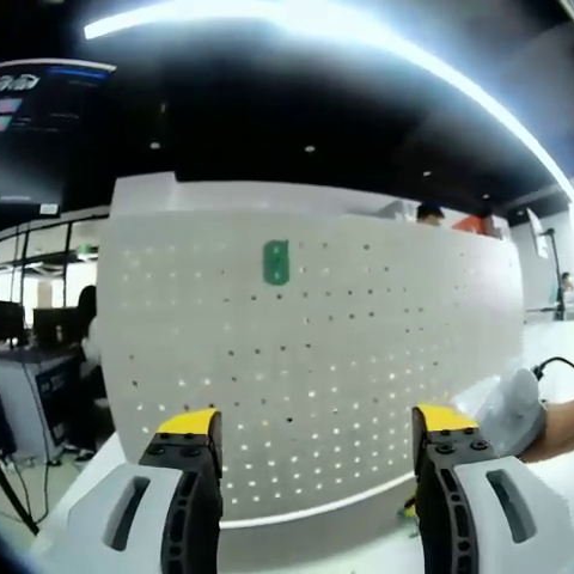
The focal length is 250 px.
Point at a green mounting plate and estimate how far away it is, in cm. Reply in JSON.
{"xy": [275, 262], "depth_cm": 24.8}
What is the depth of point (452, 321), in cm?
32.7
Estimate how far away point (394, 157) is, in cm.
249.3
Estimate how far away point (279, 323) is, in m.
0.245
